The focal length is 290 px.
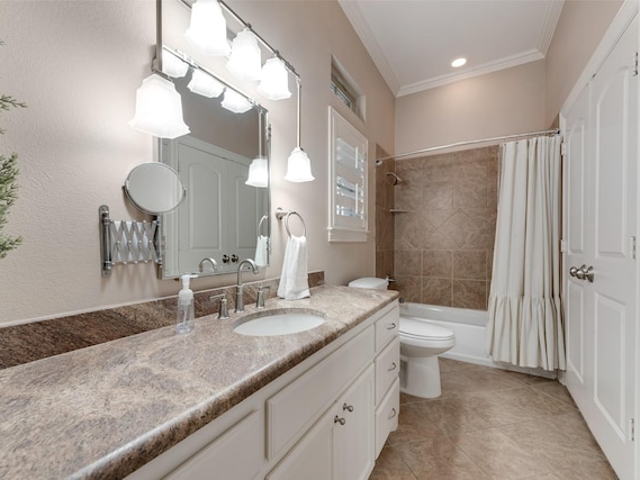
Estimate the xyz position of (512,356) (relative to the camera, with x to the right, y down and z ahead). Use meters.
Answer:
(1.53, 0.93, 2.37)

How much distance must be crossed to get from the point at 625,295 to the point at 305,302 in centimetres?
138

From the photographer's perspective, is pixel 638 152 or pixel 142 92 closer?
pixel 142 92

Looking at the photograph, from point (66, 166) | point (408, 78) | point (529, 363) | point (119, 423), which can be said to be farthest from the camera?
point (408, 78)

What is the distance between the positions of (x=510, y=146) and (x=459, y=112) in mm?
906

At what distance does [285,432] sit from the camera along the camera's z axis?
2.32 ft

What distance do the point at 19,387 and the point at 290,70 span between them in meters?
1.59

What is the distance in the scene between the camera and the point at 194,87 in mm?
1063

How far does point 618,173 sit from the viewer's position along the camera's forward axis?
1.37 metres

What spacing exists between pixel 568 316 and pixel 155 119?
267 cm

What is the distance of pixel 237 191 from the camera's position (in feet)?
4.14

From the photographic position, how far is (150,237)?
2.93ft

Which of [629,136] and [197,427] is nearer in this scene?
[197,427]

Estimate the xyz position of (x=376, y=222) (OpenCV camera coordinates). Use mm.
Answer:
(546, -178, 2873)

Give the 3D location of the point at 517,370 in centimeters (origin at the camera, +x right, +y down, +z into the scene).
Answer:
(166, 110, 250)

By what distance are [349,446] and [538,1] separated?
3.16m

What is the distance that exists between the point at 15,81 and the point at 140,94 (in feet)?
0.87

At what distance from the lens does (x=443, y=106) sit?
3227 millimetres

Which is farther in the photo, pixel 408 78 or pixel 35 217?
pixel 408 78

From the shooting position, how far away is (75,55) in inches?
28.9

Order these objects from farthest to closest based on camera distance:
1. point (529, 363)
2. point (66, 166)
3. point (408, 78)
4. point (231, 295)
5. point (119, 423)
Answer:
point (408, 78) → point (529, 363) → point (231, 295) → point (66, 166) → point (119, 423)

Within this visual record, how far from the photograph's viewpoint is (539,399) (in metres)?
2.08

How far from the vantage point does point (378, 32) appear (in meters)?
2.50
